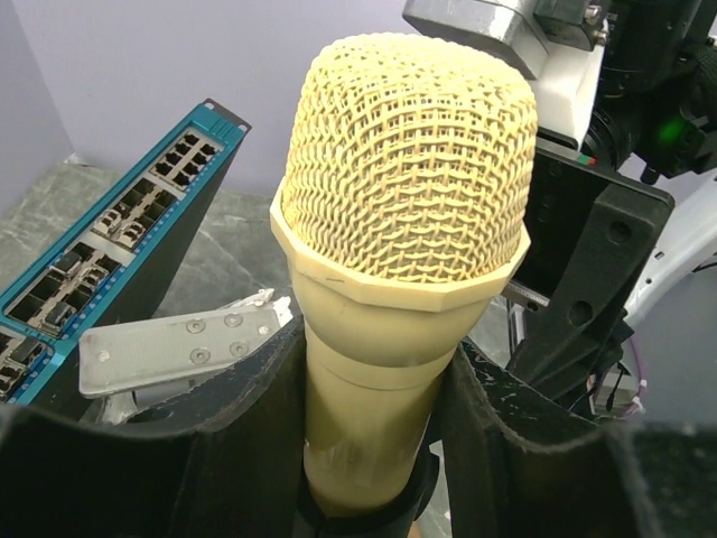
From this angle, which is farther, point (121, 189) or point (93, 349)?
point (121, 189)

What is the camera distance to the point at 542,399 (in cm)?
8.3

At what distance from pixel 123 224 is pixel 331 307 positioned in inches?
10.63

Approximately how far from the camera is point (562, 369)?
0.18 m

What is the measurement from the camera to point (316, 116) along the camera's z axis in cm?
7.4

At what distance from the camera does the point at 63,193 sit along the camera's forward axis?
738 millimetres

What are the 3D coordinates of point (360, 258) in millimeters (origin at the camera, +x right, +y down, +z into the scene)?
(0, -2, 77)

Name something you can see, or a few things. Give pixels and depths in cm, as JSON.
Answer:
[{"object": "microphone", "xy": [407, 214], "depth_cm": 7.3}]

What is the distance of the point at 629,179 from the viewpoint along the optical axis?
0.16 meters

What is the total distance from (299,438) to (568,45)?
5.67 inches

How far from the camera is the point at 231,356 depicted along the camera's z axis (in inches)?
10.35

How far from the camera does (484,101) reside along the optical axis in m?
0.07

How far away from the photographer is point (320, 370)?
10.1 centimetres

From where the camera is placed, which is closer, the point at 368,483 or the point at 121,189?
the point at 368,483

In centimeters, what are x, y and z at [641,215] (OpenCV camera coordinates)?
(9.1, -1.7, 14.7)

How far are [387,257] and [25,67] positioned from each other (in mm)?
815

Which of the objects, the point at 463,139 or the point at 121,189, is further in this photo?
the point at 121,189

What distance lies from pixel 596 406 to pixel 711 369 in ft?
0.65
